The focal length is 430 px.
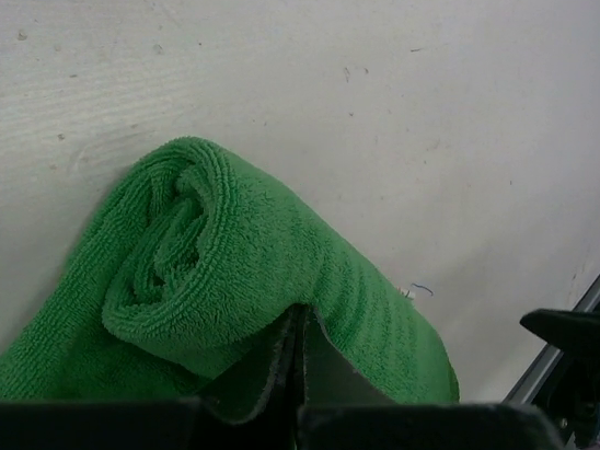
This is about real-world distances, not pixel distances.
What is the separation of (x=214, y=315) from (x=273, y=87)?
0.379 ft

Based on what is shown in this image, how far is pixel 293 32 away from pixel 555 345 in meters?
0.181

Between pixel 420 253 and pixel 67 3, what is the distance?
209 mm

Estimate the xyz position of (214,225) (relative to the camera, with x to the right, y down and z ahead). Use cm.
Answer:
(-2.3, 0.0, 11.7)

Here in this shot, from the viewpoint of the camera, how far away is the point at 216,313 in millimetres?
116

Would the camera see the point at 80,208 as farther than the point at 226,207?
Yes

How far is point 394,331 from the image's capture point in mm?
161

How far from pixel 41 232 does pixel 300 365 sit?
9.9 centimetres

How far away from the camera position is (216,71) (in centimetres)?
17.6

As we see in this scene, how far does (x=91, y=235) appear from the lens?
0.142 metres

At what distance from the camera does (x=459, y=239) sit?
286mm

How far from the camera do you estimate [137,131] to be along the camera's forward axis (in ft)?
0.516

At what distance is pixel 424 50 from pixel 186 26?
153mm

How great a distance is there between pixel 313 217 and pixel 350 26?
0.414ft

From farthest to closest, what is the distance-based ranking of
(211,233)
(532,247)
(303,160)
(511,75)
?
(532,247) → (511,75) → (303,160) → (211,233)

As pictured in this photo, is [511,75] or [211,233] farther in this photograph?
[511,75]

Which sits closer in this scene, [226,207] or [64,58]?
[226,207]

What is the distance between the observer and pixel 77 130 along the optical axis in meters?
0.146

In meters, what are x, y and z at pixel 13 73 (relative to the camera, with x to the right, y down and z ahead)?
(-0.087, -0.046, 0.136)

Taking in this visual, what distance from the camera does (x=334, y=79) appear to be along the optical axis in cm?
21.5

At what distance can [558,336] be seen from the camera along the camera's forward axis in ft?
0.549

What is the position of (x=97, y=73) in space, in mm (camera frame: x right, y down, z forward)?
(-68, -51, 150)

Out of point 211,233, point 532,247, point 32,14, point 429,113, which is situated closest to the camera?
point 211,233
